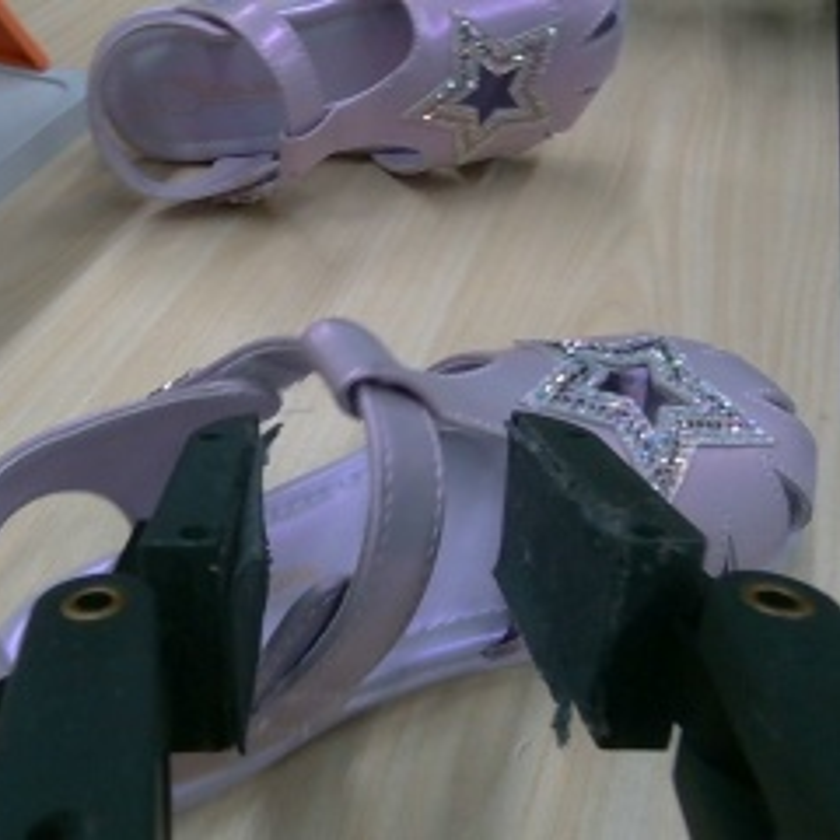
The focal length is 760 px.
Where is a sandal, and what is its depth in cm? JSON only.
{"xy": [239, 85], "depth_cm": 25.7}
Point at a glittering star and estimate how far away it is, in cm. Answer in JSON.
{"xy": [631, 369], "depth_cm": 14.8}
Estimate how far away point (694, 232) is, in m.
0.254
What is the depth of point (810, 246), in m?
0.247
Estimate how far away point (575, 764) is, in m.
0.149
